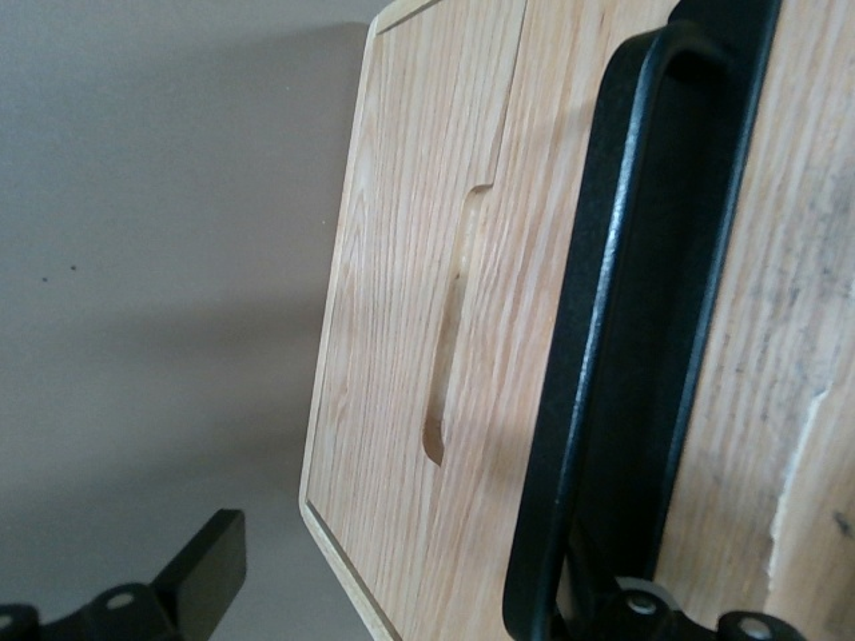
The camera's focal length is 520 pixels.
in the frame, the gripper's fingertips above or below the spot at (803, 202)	Below.
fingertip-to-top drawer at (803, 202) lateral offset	Right by 87 mm.
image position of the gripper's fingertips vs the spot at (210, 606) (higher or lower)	Higher.
